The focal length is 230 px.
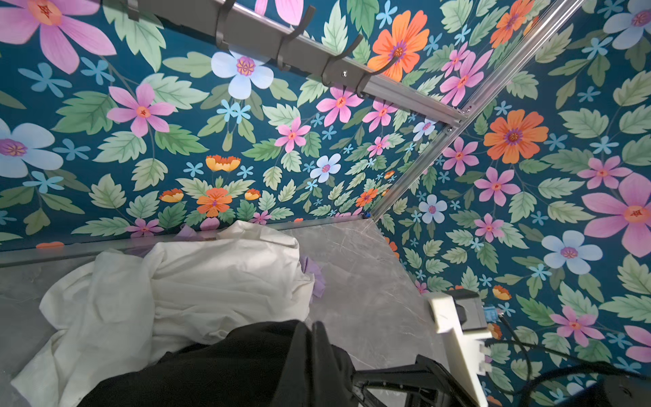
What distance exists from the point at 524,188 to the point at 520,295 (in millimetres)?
251

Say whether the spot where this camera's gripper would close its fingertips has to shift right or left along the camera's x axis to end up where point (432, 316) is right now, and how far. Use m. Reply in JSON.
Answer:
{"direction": "right", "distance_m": 0.116}

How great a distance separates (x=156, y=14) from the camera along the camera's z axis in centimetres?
21.8

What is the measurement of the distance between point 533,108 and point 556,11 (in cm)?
17.3

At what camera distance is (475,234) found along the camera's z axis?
636mm

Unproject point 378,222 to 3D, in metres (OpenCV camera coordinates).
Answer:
(0.255, 0.062, 0.900)

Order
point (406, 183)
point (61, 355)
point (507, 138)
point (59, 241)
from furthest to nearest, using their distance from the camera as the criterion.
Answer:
point (406, 183)
point (507, 138)
point (59, 241)
point (61, 355)

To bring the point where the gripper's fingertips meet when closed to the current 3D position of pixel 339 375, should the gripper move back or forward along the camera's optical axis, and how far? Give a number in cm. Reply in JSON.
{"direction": "back", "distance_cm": 2.8}

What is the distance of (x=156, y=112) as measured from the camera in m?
0.316

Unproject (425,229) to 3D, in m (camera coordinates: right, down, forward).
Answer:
(0.370, 0.073, 0.752)

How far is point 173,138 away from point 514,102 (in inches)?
29.58

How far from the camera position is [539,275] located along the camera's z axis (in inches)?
21.18

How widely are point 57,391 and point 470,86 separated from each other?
908mm

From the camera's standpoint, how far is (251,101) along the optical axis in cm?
36.3

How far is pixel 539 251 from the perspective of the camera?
0.534m

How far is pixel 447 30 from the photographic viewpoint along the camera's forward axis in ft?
1.338

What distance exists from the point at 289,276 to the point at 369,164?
37.6 cm

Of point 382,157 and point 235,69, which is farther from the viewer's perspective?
point 382,157

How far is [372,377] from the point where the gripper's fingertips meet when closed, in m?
0.173

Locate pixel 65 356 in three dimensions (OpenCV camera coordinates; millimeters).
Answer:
(-324, 184, 295)

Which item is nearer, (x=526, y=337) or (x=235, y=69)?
(x=235, y=69)

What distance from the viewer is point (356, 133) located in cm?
52.4

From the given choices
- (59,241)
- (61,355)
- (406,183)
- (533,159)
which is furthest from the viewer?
(406,183)

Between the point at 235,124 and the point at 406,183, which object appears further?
the point at 406,183

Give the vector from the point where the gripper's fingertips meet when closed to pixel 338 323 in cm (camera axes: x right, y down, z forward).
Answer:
(5.8, 20.1, 42.6)

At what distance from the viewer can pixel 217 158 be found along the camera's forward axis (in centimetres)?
41.3

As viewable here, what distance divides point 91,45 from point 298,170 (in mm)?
364
